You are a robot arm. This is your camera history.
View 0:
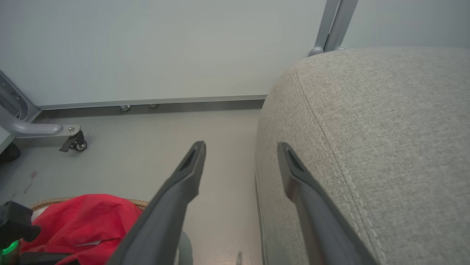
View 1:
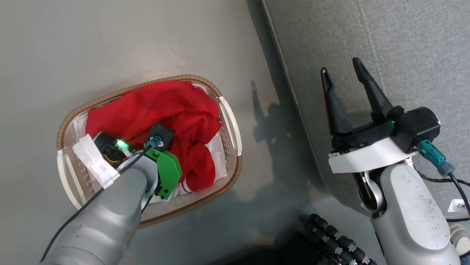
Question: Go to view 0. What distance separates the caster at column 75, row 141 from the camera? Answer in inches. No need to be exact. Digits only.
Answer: 21

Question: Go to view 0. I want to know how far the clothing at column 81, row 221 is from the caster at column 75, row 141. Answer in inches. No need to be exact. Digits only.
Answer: 15

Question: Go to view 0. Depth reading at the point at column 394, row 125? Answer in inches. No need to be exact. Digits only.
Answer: 6

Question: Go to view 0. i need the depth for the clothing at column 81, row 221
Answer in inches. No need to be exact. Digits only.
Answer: 10

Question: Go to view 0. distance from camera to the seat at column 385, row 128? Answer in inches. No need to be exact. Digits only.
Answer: 6

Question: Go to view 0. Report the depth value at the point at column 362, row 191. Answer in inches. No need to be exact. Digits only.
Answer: 5

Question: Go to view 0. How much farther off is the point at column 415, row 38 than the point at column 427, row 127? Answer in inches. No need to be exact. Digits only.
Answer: 14

